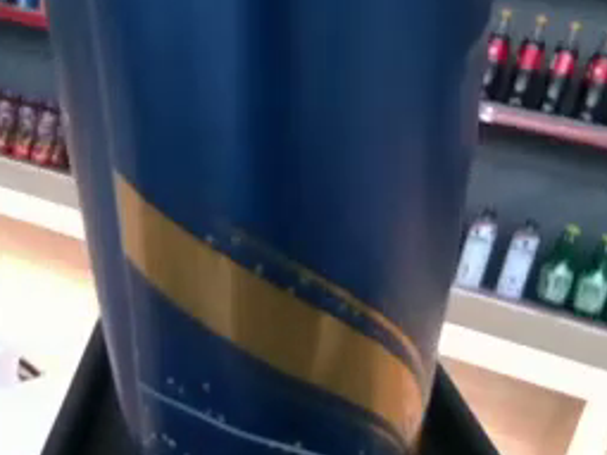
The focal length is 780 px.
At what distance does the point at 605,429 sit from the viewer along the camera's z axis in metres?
0.456

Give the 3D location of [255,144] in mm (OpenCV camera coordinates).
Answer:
(-3, -5, 51)

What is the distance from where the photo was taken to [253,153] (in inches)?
2.03

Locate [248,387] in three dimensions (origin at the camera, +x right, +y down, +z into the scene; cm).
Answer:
(-0.4, 1.2, 5.8)

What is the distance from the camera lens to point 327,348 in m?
0.058

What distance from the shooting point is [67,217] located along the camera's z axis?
539 millimetres

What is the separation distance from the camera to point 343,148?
5.3 cm

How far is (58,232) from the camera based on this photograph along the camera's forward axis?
590 mm

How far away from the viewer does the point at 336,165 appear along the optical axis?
0.053 meters

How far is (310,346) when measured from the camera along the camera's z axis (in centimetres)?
5.8

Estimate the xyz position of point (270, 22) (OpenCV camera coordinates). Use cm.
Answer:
(-0.2, -1.2, 4.9)

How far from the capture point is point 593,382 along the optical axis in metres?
0.441
